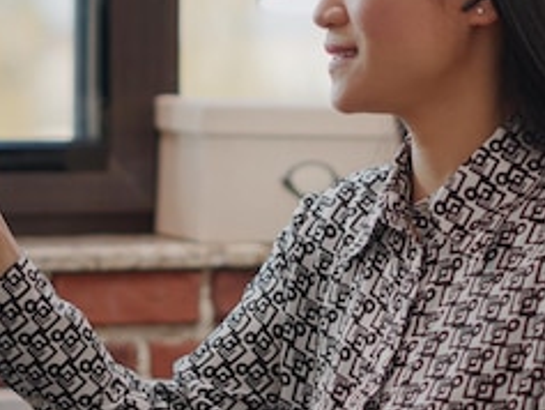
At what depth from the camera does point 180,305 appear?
7.50ft

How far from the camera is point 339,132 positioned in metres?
2.44

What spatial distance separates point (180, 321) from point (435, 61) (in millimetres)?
772

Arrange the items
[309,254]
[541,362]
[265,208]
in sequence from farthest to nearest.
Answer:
[265,208] → [309,254] → [541,362]

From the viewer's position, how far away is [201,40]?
2.50 metres

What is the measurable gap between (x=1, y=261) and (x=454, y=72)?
1.29ft

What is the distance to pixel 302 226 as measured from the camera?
1.74m

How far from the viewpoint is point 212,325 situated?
231 centimetres

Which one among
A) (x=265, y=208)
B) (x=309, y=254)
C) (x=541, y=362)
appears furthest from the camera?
(x=265, y=208)

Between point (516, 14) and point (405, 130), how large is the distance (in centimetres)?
19

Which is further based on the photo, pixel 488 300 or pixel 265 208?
pixel 265 208

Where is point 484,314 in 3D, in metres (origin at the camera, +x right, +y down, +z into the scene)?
(0.16, 0.08, 1.52)

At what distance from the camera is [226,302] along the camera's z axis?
232 centimetres

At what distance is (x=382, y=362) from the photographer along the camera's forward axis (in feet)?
5.14

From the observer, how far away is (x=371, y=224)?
1.66 metres

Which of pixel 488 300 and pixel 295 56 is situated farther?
pixel 295 56

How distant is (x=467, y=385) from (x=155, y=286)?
831 mm

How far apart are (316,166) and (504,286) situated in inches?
36.4

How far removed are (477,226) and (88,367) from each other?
336 millimetres

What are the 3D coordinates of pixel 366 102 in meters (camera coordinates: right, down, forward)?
(0.08, -0.08, 1.61)

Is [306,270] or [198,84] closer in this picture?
[306,270]

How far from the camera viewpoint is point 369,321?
5.30 feet

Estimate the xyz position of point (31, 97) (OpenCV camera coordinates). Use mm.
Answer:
(-293, -130, 2422)
